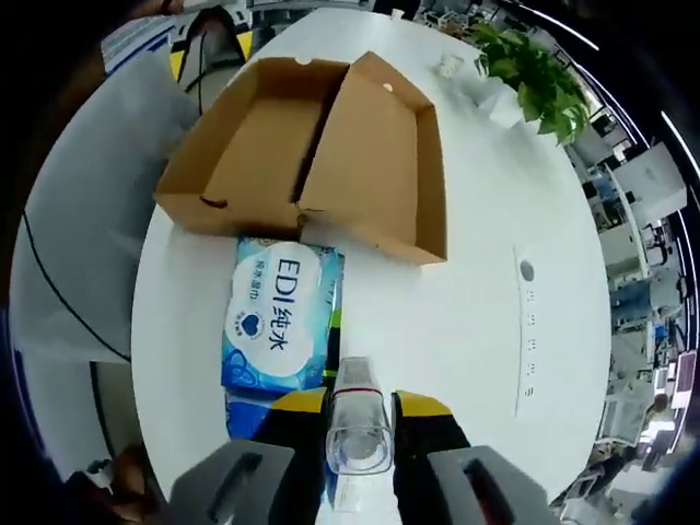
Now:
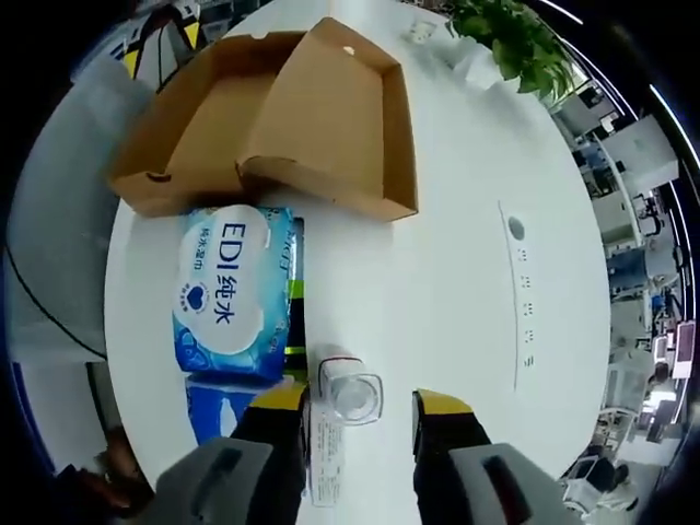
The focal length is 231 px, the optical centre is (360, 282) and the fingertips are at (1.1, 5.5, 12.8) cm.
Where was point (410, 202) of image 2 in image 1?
[441, 253]
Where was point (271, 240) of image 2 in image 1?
[322, 278]
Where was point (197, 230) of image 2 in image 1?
[252, 261]
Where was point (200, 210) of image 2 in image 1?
[252, 240]
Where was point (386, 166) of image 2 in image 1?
[419, 213]
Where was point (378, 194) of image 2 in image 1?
[413, 241]
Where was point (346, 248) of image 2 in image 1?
[380, 286]
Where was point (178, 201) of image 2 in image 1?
[226, 225]
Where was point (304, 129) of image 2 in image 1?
[353, 174]
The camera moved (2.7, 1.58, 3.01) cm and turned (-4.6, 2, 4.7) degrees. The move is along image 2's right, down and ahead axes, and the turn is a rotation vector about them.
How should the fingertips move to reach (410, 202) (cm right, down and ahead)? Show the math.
Same point in image 1: (441, 253)
Lens distortion: too large to triangulate
Depth by eye ~ 20.8 cm
Right of the camera ~ 4.8 cm
Down from the camera ~ -7.6 cm
From the fingertips = (right, down, depth) - fingertips = (4.8, -7.6, 20.8) - (1.1, 5.5, 12.8) = (3.7, -13.1, 8.0) cm
Would closing now pinch that exact spot? no
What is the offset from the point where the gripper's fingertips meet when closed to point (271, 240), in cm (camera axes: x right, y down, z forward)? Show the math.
Same point in image 1: (322, 278)
Lens distortion: too large to triangulate
Depth by eye ~ 16.3 cm
Right of the camera ~ -6.7 cm
Down from the camera ~ -3.2 cm
From the fingertips = (right, down, depth) - fingertips = (-6.7, -3.2, 16.3) - (1.1, 5.5, 12.8) = (-7.8, -8.7, 3.5) cm
Would closing now pinch that exact spot? no
